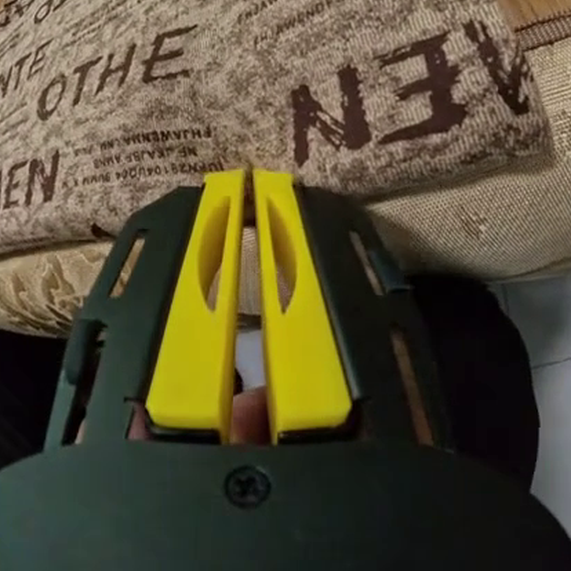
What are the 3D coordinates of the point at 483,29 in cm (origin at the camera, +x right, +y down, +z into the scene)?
(5.8, -6.8, 8.4)

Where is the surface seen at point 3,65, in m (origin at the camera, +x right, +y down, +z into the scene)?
(-0.252, -0.183, 0.244)

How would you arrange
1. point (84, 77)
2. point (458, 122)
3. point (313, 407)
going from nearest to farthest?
1. point (313, 407)
2. point (458, 122)
3. point (84, 77)

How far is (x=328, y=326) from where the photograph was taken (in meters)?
0.08

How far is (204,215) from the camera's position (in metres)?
0.10

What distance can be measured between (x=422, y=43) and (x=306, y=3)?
0.05 m

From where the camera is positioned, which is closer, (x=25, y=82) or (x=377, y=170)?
(x=377, y=170)

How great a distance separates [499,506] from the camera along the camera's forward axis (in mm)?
50

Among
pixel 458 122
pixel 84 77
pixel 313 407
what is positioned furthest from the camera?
pixel 84 77

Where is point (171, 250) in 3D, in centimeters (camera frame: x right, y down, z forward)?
(-2.7, -0.8, 8.8)

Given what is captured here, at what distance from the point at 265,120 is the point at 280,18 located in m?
0.04

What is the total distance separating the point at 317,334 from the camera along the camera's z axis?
0.254 ft

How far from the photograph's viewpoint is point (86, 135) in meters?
0.17

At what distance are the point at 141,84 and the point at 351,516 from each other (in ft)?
0.58

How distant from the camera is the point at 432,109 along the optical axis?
9.7 centimetres

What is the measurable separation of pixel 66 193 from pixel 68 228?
1.8 cm

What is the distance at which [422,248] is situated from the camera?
132 millimetres

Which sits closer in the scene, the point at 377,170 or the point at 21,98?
the point at 377,170

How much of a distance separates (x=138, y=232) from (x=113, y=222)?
8.3 centimetres

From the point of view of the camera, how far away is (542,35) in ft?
0.33

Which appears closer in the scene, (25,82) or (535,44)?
(535,44)

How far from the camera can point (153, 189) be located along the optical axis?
15.0 cm
